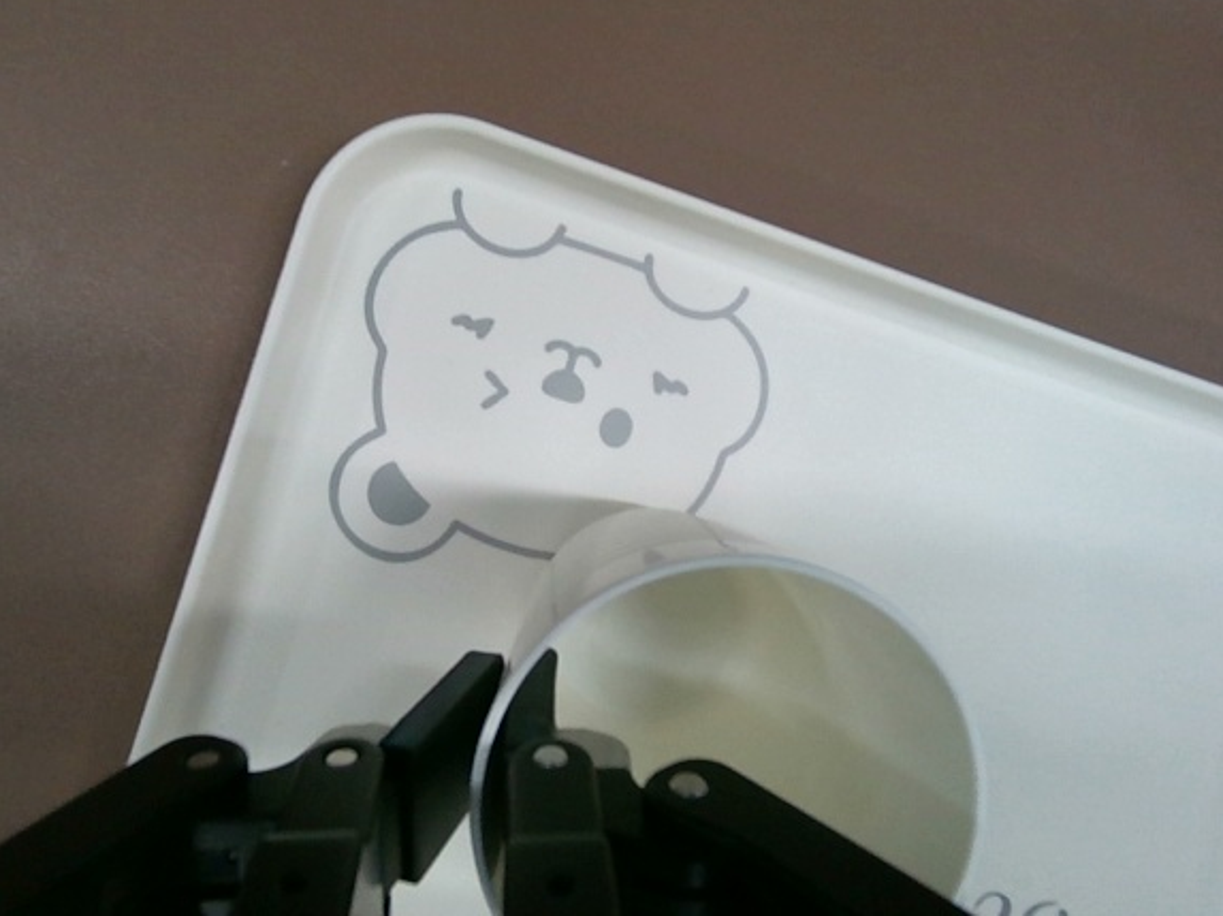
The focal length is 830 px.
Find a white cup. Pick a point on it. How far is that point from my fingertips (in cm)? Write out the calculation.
Where the fingertips would meet: pixel (496, 725), depth ≈ 16.4 cm
White cup: pixel (705, 648), depth ≈ 20.4 cm
Forward = object depth − fingertip depth = 20.4 − 16.4 = 4.0 cm
Right of the fingertips ≈ 4.9 cm
Down from the fingertips ≈ -0.4 cm
Distance = √(forward² + right² + down²) = √(4.0² + 4.9² + (-0.4)²) = 6.3 cm
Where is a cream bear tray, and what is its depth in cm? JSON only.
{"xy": [526, 340], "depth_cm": 20.3}
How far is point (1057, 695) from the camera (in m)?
0.226
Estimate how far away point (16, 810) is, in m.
0.185
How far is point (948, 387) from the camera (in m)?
0.221
